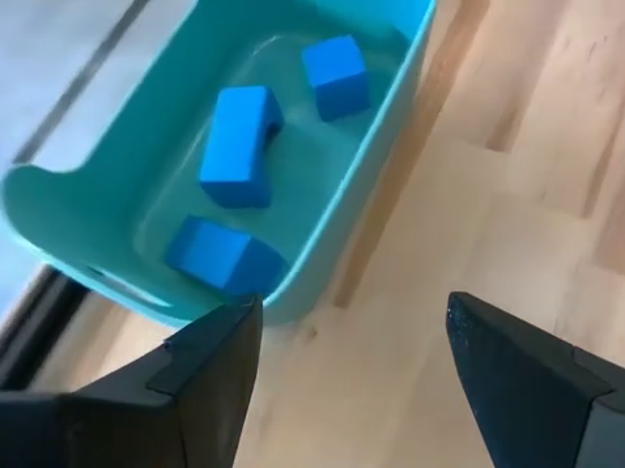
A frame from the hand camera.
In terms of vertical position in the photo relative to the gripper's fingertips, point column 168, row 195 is further up.
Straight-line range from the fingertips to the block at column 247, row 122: 15 centimeters.
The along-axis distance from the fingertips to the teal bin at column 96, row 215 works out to 11 centimeters.
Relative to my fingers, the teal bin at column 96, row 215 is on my left.
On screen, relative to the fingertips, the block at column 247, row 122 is higher.
